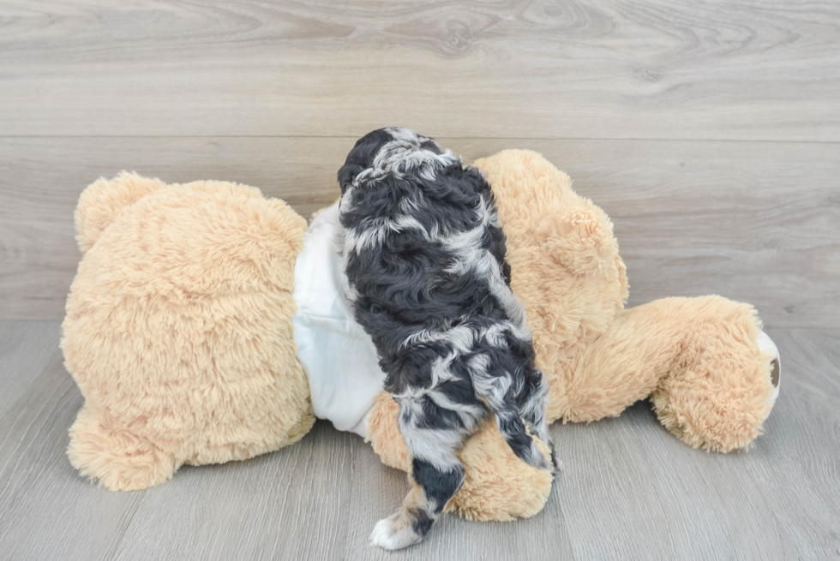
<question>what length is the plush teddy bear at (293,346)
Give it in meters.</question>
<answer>Roughly 0.616 meters</answer>
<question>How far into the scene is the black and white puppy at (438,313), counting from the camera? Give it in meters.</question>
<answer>Roughly 0.612 meters</answer>
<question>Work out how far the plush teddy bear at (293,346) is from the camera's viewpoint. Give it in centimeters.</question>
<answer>Roughly 68.3 centimeters</answer>
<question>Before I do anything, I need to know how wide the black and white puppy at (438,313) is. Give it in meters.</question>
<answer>Roughly 0.122 meters</answer>
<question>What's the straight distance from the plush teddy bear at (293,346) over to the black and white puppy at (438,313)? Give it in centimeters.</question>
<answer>Roughly 14.6 centimeters</answer>
